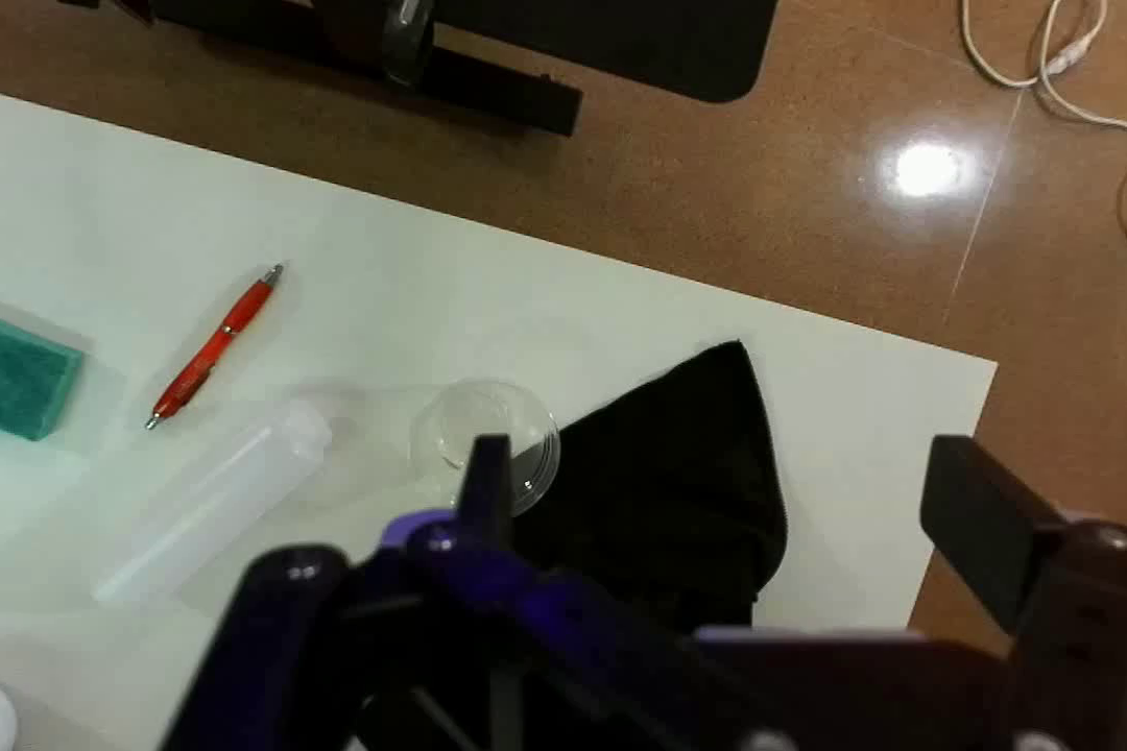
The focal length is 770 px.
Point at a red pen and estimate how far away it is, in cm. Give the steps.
Location: (177, 394)
Endpoints: (150, 429), (282, 265)
Size in the image = √((282 - 150)² + (429 - 265)²) = 211 px
Actual size ≈ 13.9 cm
Depth = focal length · actual size / size in the image = 770 · 13.9 / 211 = 50.7 cm
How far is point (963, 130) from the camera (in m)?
1.482
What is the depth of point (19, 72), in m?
1.171
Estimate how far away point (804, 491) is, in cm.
63.3
